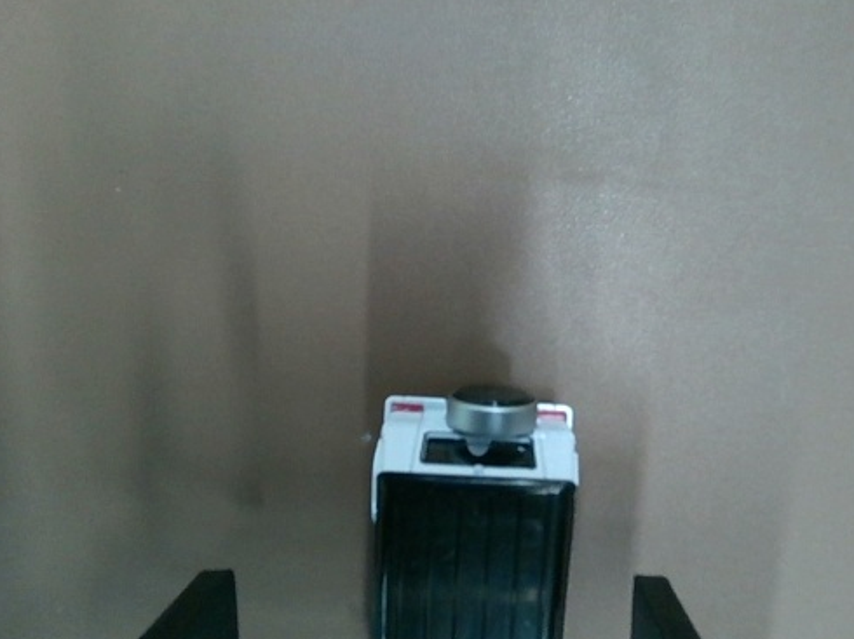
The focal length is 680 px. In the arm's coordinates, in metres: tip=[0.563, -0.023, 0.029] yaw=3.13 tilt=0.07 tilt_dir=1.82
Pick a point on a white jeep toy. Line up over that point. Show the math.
White jeep toy: at (471, 598)
Going straight down, the gripper lands at: (440, 592)
Gap right in the picture: about 0.008 m
Gap up in the picture: about 0.006 m
Picture right, in the arm's axes = (cos(yaw), sin(yaw)) = (cos(3.13), sin(3.13)) = (-1.000, 0.012)
Picture up, in the arm's axes = (-sin(yaw), cos(yaw)) = (-0.012, -1.000)
Move = gap right * picture right + gap up * picture up = 0.008 * (-1.000, 0.012) + 0.006 * (-0.012, -1.000) = (-0.008, -0.006) m
Target = tip + move = (0.563, -0.023) + (-0.008, -0.006) = (0.555, -0.029) m
Length of the move = sqrt((-0.008)^2 + (-0.006)^2) = 0.010 m
Already lined up (within 0.02 m)? 0.010 < 0.02, so yes
